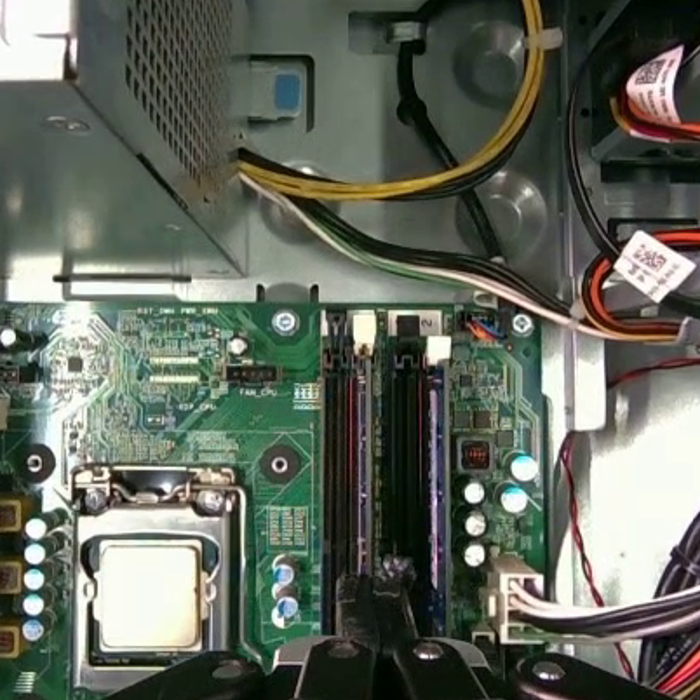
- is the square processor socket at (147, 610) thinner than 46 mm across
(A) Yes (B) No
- (A) Yes
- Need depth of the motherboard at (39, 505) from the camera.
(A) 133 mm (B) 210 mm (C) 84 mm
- (B) 210 mm
